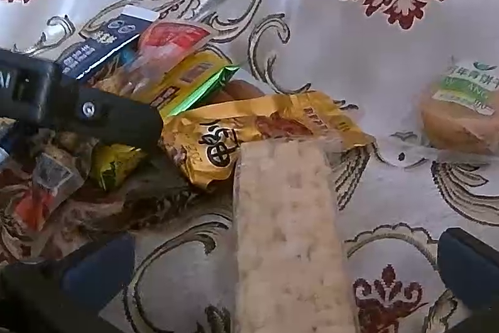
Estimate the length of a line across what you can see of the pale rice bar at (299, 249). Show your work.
True size ≈ 3.5 cm
Edge pixels: (236, 250), (344, 249)
Apparent size = √((344 − 236)² + (250 − 249)²) = 108 px
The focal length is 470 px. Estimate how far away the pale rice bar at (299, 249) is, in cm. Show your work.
Depth = focal length × true size / apparent size = 470 × 3.5 / 108 = 15.2 cm
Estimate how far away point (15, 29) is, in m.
0.365
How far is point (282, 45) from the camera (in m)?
0.306
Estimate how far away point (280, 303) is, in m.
0.126
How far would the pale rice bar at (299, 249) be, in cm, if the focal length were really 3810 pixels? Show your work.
Depth = focal length × true size / apparent size = 3810 × 3.5 / 108 = 123.5 cm
